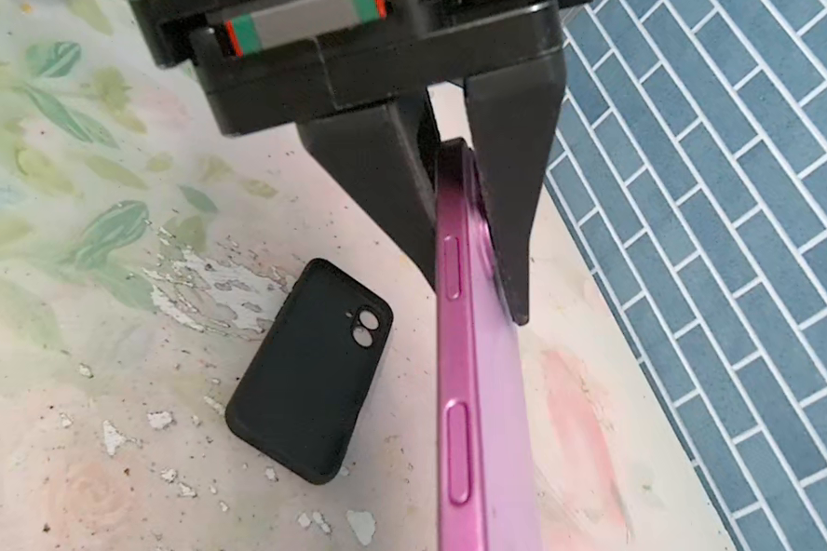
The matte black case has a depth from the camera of 397 millimetres.
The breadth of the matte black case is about 76 millimetres.
